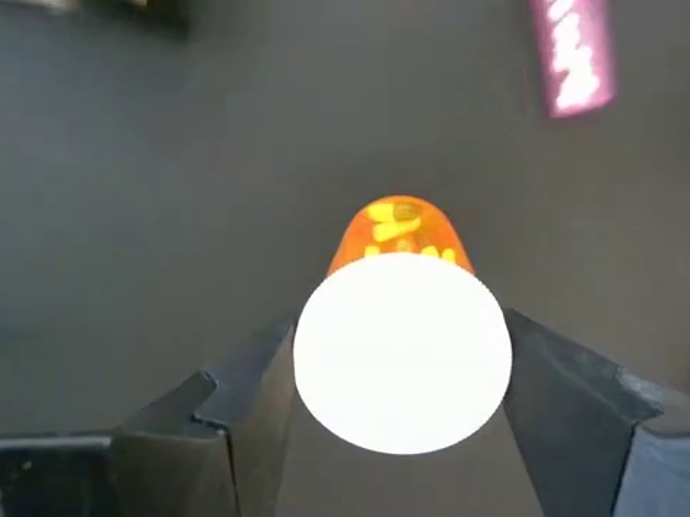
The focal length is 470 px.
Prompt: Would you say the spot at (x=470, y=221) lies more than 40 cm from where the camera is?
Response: no

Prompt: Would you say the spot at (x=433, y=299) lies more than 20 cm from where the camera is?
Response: no

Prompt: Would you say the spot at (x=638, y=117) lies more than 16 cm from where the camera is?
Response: yes

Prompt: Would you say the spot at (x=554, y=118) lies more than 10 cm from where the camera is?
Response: yes

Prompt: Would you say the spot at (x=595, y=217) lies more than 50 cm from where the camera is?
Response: no

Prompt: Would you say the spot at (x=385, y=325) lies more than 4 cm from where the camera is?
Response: yes

